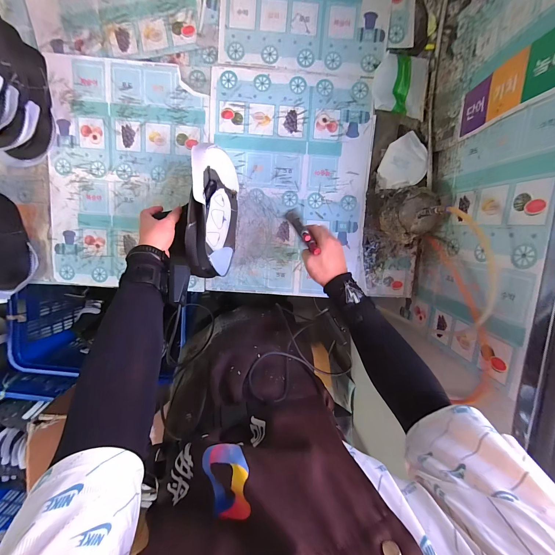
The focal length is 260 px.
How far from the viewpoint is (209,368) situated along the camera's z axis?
448mm

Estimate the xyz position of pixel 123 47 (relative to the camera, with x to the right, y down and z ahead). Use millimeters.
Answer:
(-360, -538, 613)

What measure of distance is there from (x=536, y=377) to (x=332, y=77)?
71.3 centimetres

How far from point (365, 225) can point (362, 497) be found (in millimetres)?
569

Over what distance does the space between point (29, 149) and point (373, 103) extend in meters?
0.829

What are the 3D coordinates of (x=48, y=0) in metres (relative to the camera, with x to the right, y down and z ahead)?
(-0.528, -0.638, 0.604)

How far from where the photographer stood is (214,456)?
274 millimetres

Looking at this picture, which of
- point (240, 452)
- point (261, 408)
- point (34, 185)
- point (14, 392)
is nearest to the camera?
point (240, 452)

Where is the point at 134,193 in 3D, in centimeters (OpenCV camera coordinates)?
(-35.6, -21.0, 65.4)

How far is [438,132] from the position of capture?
0.619m

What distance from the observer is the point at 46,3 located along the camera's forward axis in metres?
0.603

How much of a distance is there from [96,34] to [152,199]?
39.0cm

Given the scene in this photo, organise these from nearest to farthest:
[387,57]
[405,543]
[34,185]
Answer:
[405,543], [387,57], [34,185]

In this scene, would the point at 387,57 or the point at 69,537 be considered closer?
the point at 69,537

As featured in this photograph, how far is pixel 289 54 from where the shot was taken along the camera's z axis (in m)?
0.616

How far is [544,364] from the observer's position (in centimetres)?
38.0

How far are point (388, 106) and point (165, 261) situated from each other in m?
0.595

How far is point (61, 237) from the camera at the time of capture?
0.670m

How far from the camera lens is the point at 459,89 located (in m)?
0.569

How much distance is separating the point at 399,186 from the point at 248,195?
37.1 centimetres

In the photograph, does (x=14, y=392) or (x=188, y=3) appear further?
(x=14, y=392)

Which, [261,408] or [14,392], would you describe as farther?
[14,392]

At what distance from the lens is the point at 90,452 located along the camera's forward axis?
24.3 cm
